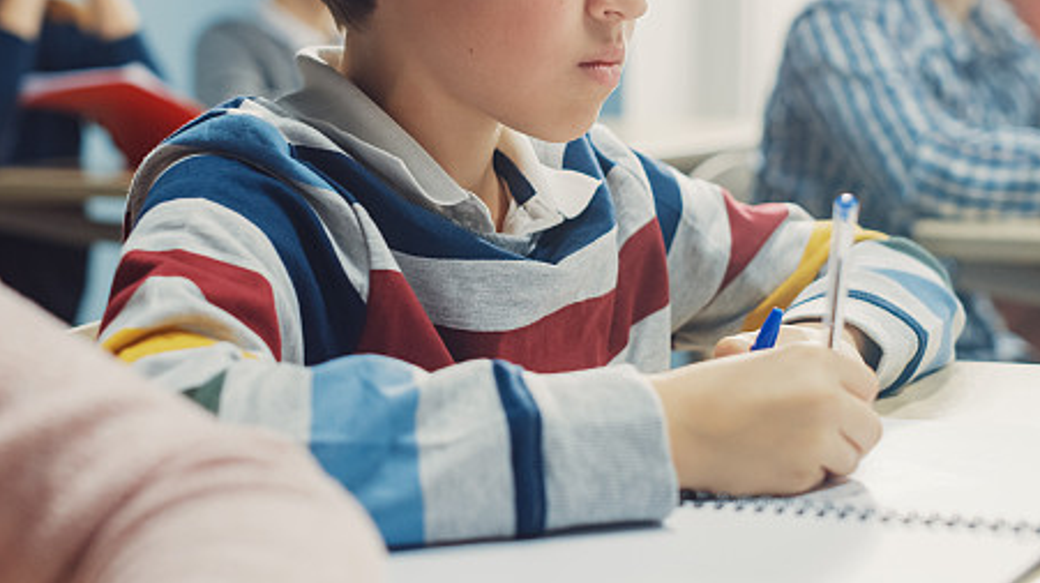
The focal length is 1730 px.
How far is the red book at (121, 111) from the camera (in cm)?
206.6
